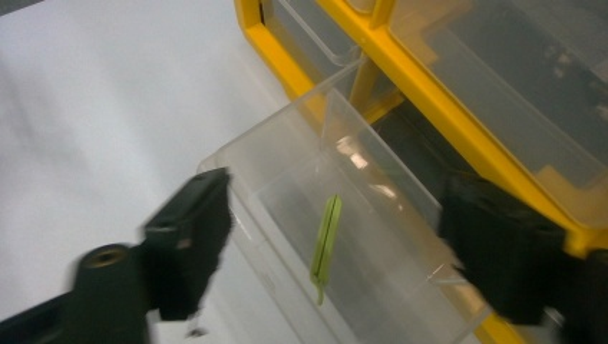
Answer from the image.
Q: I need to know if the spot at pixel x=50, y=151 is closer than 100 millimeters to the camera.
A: No.
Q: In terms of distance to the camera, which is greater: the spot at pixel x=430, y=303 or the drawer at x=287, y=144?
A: spot at pixel x=430, y=303
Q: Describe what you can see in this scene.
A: A clear plastic drawer sticks out from a yellow-framed storage unit, with a thin green object lying in it. Dark gripper fingers show on the left and right, and a pale, whitish surface fills the upper left.
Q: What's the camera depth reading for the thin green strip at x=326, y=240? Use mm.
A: 200
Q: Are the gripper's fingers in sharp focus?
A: No, they're blurry.
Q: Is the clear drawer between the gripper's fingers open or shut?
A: The drawer is open.
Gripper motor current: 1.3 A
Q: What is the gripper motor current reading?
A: The gripper motor current is 1.3 A.
